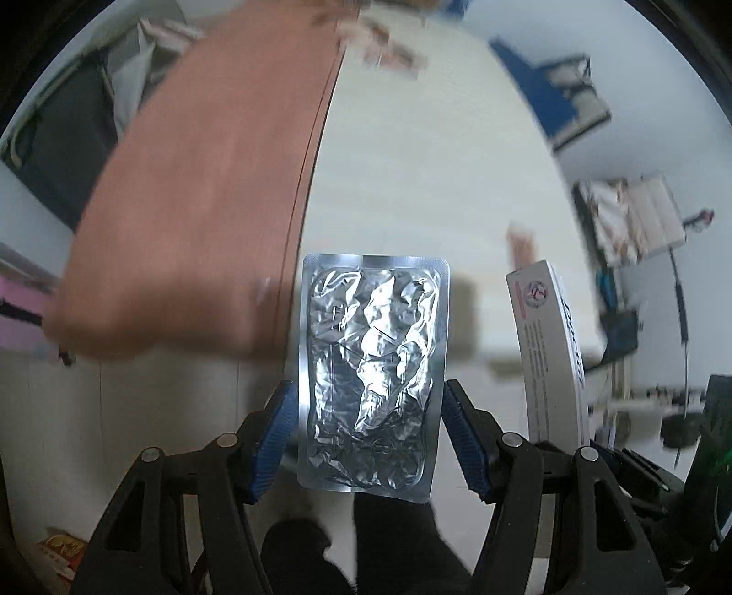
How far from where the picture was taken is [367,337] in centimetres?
12.1

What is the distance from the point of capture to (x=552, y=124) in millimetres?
726

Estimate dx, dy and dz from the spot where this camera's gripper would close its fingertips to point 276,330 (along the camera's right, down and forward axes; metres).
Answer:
(-0.086, -0.018, 0.114)

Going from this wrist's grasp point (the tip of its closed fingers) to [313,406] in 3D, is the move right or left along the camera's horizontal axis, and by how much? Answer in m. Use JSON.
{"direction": "left", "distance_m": 0.025}

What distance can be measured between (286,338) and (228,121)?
0.965 feet

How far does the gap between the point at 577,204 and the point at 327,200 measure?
1376 mm

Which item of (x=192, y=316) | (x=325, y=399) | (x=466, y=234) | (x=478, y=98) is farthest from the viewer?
(x=478, y=98)

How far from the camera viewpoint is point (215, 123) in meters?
0.264

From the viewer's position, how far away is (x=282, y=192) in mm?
270

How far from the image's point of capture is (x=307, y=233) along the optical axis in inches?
10.54

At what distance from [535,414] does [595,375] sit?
184.5cm

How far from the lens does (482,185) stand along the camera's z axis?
0.347 m

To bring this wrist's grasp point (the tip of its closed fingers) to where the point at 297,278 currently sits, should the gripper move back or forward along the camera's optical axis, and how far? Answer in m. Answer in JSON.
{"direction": "forward", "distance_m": 0.126}

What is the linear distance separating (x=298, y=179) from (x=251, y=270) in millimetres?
115

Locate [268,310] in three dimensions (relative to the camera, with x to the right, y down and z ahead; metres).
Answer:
(-0.094, -0.001, 0.245)

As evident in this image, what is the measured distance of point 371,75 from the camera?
1.158 feet

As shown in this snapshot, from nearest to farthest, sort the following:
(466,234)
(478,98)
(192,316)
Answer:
1. (192,316)
2. (466,234)
3. (478,98)

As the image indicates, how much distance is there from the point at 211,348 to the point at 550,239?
479mm

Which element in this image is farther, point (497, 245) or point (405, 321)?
point (497, 245)

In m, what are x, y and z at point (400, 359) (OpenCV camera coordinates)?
(0.013, 0.021, 0.119)

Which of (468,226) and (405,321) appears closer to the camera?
(405,321)

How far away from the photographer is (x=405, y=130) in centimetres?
33.4

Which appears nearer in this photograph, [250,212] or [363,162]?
[250,212]

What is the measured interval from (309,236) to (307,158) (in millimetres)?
106

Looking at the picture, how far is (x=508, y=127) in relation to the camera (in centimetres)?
41.7

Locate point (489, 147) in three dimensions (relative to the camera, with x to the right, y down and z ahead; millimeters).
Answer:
(196, -272, 376)

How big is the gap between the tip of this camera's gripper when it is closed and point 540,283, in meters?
0.140
